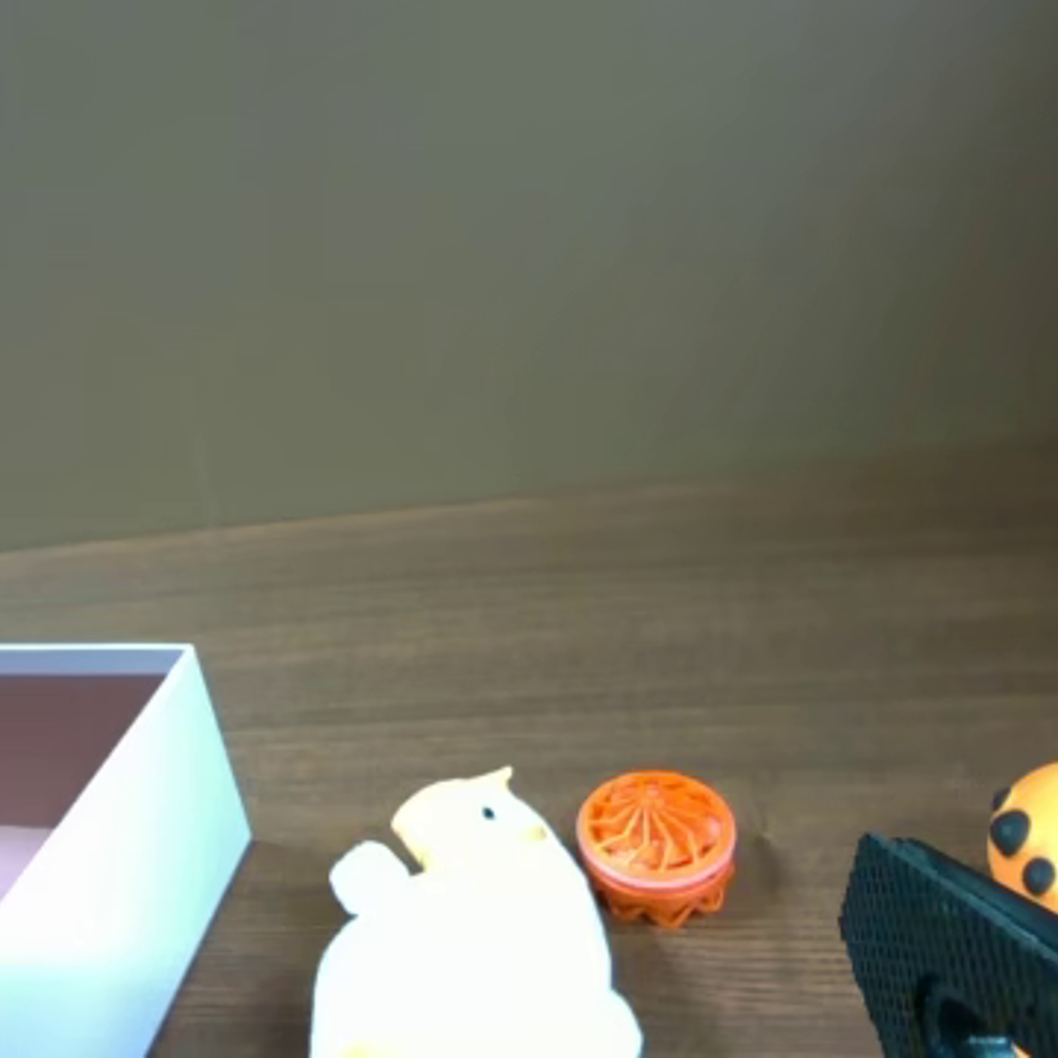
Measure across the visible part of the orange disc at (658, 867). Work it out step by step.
Physical size ≈ 5.1 cm
Opposite edges: (658, 774), (658, 921)
Size in pixels = 921 - 774 = 147 px
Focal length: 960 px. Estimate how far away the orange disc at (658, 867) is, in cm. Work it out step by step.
Depth = focal length × physical size / size in pixels = 960 × 5.1 / 147 = 33.3 cm
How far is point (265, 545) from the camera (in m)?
0.633
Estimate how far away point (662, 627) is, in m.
0.476
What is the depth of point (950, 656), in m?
0.420
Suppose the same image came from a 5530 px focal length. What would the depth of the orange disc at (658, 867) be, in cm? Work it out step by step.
Depth = focal length × physical size / size in pixels = 5530 × 5.1 / 147 = 191.9 cm
